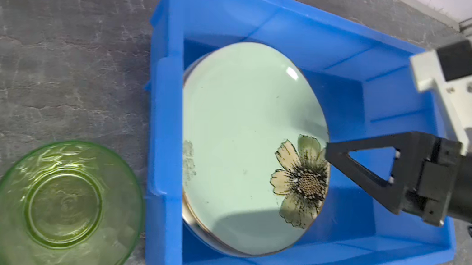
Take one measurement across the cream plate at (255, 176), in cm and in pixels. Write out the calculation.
Actual span ≈ 19.9 cm
Edges: (256, 43), (256, 255)
Span in pixels = 255 - 43 = 212 px
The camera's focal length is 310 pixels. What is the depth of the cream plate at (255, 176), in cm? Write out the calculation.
Depth = focal length · actual span / span in pixels = 310 · 19.9 / 212 = 29.1 cm
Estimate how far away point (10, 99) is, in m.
0.249
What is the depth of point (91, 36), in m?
0.289
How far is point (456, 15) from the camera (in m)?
0.702
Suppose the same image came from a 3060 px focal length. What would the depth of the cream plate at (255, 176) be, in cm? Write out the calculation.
Depth = focal length · actual span / span in pixels = 3060 · 19.9 / 212 = 287.2 cm
